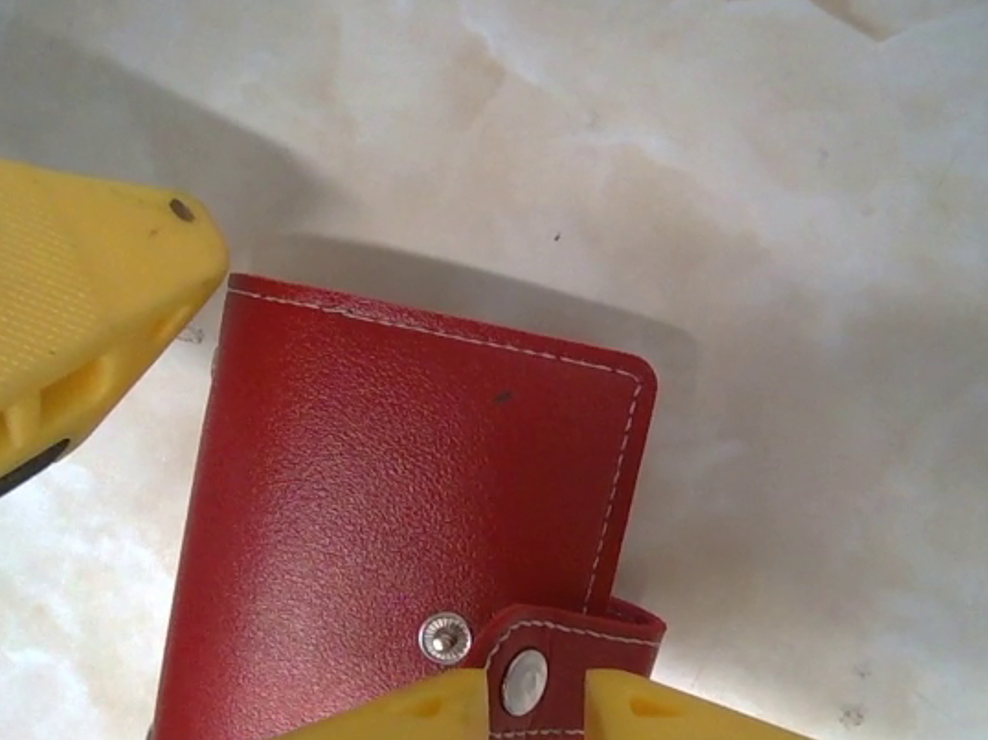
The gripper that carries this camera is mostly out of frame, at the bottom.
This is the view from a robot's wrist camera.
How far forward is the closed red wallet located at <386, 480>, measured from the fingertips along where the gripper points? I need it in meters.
0.032 m
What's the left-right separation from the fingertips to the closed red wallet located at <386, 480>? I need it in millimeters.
Left by 24 mm
